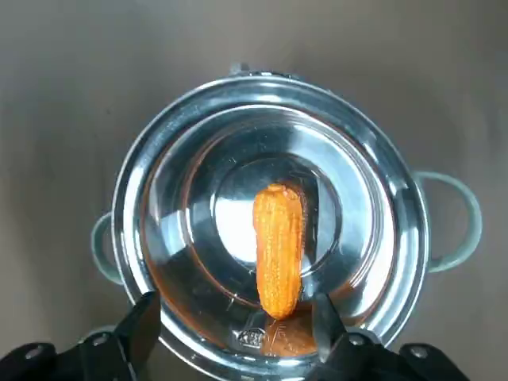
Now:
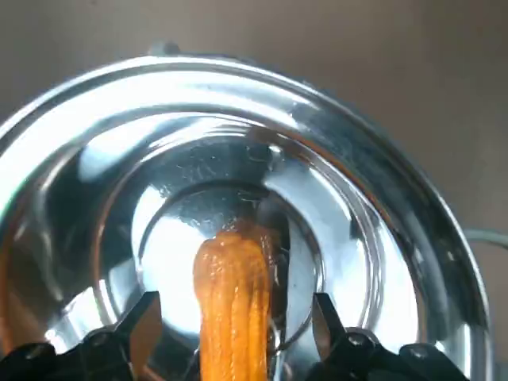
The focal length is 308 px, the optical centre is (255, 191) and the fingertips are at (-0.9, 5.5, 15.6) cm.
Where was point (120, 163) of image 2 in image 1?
[202, 142]
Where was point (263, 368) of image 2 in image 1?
[298, 275]
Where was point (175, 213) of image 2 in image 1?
[238, 174]
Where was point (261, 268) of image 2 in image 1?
[298, 207]
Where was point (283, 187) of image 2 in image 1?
[314, 157]
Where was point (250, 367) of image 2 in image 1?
[290, 270]
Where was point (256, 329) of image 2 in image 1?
[294, 246]
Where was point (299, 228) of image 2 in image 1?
[324, 184]
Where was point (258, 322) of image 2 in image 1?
[295, 242]
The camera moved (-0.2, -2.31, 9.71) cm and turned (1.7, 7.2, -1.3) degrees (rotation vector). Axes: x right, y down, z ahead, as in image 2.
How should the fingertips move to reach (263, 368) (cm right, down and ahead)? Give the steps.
Match in image 1: (298, 275)
Lens distortion: small
With the camera's turn undone = (298, 275) rotated by (-1.7, -7.2, 1.3) degrees = (257, 285)
Disparity in y = 285 - 368 = -83 px
Pixels from centre = 285 - 191 = 94 px
Depth = (focal length * move down - pixels from centre * move ahead) / disparity = (308 * (-2.31) - 94 * 9.71) / (-83) = (-711.48 - 912.74) / (-83) = -1624.22 / (-83) = 19.6 cm
Right of the camera = (x - centre x) * depth / focal length = (263 - 255) * 19.6 / 308 = 0.5 cm
Down from the camera = (y - centre y) * depth / focal length = (368 - 191) * 19.6 / 308 = 11.3 cm
Offset = (right, down, depth) - fingertips = (0.5, 11.3, 19.6) - (-0.9, 5.5, 15.6) = (1.4, 5.8, 4.0) cm
Between the fingers? no
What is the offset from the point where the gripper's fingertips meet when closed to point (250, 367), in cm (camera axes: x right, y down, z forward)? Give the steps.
Match in image 1: (290, 270)
Lens distortion: small
With the camera's turn undone = (290, 270) rotated by (-1.7, -7.2, 1.3) degrees = (249, 280)
Disparity in y = 280 - 367 = -87 px
Pixels from centre = 280 - 191 = 89 px
Depth = (focal length * move down - pixels from centre * move ahead) / disparity = (308 * (-2.31) - 89 * 9.71) / (-87) = (-711.48 - 864.19) / (-87) = -1575.67 / (-87) = 18.1 cm
Right of the camera = (x - centre x) * depth / focal length = (250 - 255) * 18.1 / 308 = -0.3 cm
Down from the camera = (y - centre y) * depth / focal length = (367 - 191) * 18.1 / 308 = 10.3 cm
Offset = (right, down, depth) - fingertips = (-0.3, 10.3, 18.1) - (-0.9, 5.5, 15.6) = (0.6, 4.8, 2.5) cm
Between the fingers? no
